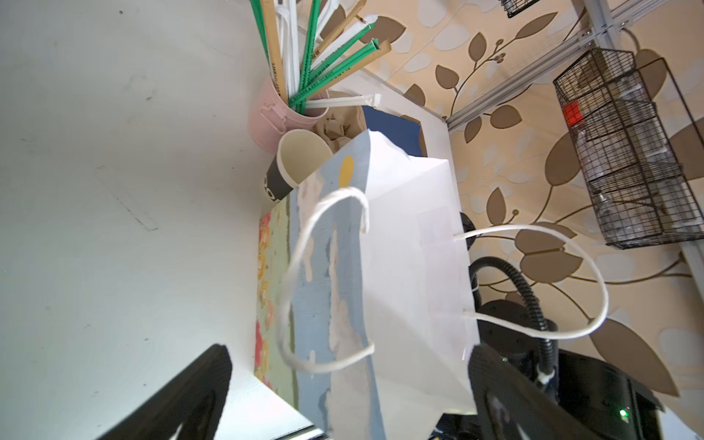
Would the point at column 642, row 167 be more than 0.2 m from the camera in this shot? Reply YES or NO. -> YES
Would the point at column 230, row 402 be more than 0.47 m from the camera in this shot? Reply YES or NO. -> NO
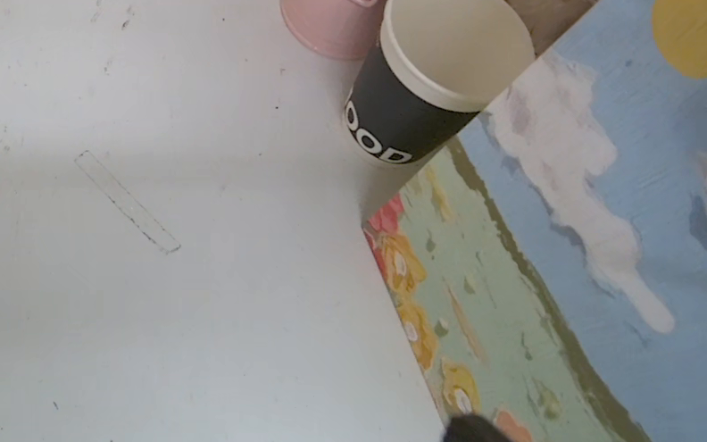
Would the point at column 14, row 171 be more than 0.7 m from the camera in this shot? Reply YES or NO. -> NO
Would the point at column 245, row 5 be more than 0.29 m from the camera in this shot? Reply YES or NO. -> YES
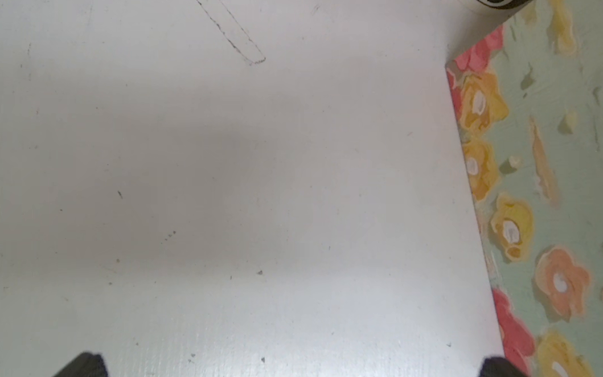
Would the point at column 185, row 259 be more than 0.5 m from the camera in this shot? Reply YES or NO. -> NO
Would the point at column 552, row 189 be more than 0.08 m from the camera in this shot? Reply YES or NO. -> YES
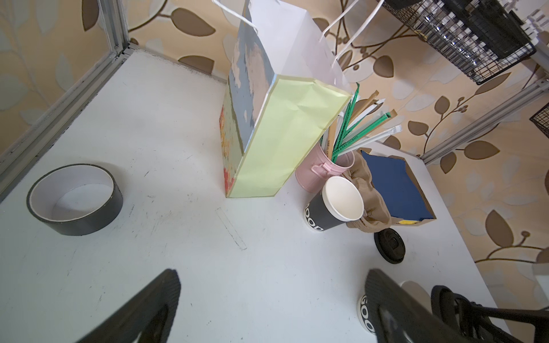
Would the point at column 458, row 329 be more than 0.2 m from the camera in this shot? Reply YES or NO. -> YES
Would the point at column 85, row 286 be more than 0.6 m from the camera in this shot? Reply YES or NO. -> NO
